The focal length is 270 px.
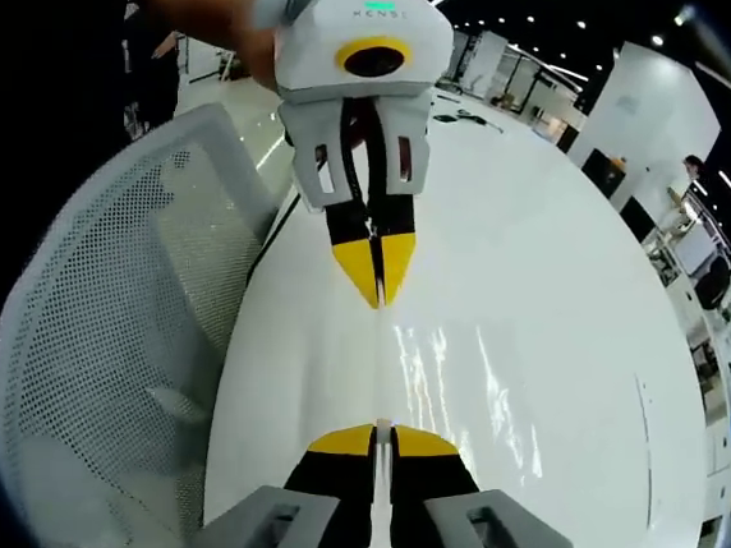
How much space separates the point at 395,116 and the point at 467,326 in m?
0.211

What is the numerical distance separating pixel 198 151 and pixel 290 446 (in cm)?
28.3

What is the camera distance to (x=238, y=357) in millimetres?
198

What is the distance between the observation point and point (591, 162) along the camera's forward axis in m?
1.600

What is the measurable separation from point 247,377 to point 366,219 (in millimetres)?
151

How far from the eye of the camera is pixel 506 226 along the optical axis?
0.405 metres

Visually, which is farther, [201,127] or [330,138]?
[201,127]

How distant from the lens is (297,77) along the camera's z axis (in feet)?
0.346

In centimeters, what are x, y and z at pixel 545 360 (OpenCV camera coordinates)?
(20.9, 9.8, 25.2)

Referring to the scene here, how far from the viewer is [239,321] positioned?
0.718 feet

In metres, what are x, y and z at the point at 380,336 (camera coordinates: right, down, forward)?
(0.013, 0.056, 0.237)

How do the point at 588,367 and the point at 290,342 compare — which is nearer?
the point at 290,342

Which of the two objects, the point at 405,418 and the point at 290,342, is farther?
the point at 290,342

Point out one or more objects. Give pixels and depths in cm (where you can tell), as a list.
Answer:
- bag (481, 378): 22.7 cm
- mesh chair (99, 351)

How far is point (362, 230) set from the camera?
0.165 meters

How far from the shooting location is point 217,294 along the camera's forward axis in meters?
0.237

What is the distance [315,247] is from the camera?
0.289 metres

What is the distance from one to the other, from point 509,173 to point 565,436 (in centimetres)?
59.9
